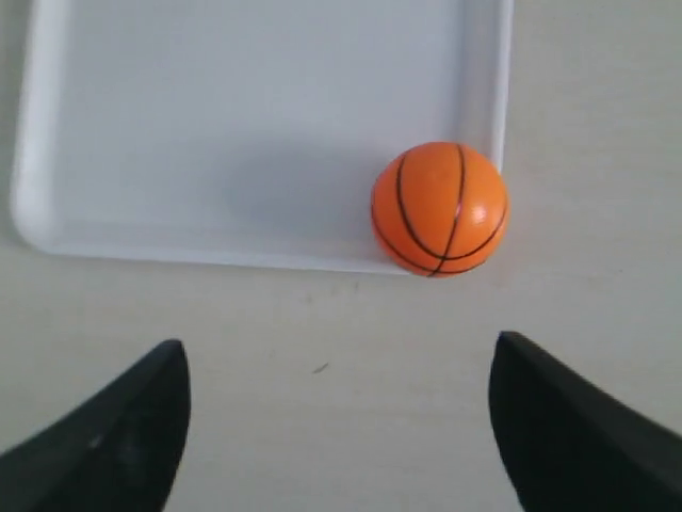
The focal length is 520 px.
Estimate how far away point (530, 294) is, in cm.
25.7
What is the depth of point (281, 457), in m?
0.273
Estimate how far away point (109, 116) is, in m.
0.300
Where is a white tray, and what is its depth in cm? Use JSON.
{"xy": [214, 128], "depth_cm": 28.9}
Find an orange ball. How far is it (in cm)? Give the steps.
Position in the image: (438, 210)
Edge pixels: (371, 209), (507, 209)
Span in the image = 507 - 371 = 136 px
Actual span: about 5.6 cm
Distance = focal length * actual span / span in the image = 520 * 5.6 / 136 = 21.4 cm
